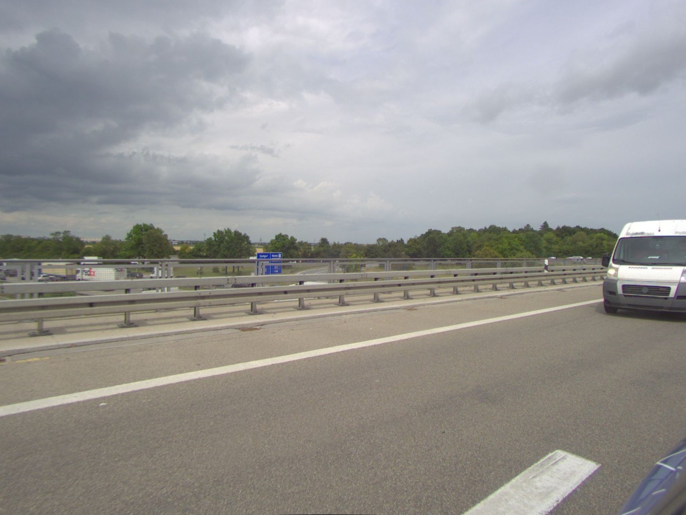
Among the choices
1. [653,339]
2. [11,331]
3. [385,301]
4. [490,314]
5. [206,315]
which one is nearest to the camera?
[11,331]

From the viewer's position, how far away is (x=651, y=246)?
12.1 meters

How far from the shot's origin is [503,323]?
30.2 ft

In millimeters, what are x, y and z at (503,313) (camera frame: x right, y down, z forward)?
(3972, 1343, 10685)

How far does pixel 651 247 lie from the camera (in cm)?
1195

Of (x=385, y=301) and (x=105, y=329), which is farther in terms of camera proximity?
(x=385, y=301)

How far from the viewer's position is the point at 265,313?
9.46 metres

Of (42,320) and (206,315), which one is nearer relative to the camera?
(42,320)

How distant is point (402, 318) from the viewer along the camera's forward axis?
9663mm

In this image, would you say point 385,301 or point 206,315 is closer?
point 206,315

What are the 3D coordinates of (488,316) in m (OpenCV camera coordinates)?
(3.46, 1.34, 10.24)

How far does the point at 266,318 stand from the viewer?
8.90m

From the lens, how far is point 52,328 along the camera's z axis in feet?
23.6

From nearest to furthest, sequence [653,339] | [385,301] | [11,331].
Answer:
1. [11,331]
2. [653,339]
3. [385,301]

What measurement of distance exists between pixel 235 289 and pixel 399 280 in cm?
471

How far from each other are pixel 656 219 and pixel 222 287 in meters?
11.5

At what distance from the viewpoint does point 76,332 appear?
22.8 feet

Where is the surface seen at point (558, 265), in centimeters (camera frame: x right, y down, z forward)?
(1007, 37, 2027)

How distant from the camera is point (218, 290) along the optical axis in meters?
8.57

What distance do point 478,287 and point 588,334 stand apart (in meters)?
7.72

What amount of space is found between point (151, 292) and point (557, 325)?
28.2 feet

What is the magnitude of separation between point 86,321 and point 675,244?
46.7 ft

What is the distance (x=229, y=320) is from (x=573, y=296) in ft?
40.2
